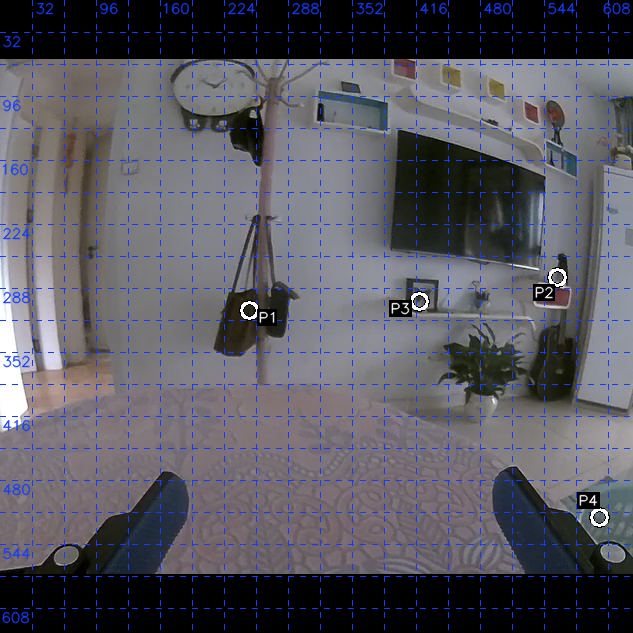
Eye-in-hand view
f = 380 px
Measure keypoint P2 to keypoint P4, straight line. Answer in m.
2.27 m
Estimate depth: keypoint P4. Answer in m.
0.33 m
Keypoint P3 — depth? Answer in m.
1.91 m
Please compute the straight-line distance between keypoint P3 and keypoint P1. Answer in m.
0.91 m
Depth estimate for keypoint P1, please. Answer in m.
1.45 m
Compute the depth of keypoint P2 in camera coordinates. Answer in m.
2.16 m
